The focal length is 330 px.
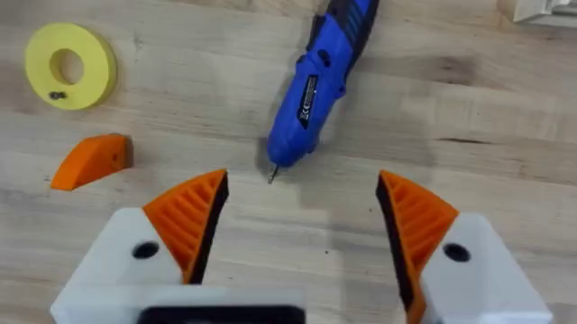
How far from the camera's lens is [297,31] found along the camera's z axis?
346 millimetres

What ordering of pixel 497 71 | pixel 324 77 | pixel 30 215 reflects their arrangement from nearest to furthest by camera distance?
pixel 324 77, pixel 497 71, pixel 30 215

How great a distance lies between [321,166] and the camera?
36.8cm

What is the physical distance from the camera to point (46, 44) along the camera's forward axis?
0.342m

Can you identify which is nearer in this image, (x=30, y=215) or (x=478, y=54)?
(x=478, y=54)

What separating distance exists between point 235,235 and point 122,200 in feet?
0.460

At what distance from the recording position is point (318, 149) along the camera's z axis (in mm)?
365

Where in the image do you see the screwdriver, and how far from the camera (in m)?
[315,85], 0.313 m

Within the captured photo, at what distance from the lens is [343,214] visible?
1.231 feet

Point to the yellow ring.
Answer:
(71, 65)

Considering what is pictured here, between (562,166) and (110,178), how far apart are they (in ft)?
1.665

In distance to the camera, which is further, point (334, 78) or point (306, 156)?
point (306, 156)

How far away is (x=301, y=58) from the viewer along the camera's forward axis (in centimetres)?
32.1

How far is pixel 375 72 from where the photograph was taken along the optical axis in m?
0.349

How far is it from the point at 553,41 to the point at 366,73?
192mm

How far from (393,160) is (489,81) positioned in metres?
0.129

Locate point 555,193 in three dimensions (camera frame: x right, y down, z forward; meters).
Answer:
(0.293, 0.041, 0.366)

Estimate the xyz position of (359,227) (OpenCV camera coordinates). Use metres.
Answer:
(0.076, 0.080, 0.377)

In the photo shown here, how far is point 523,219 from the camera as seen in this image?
0.370 m
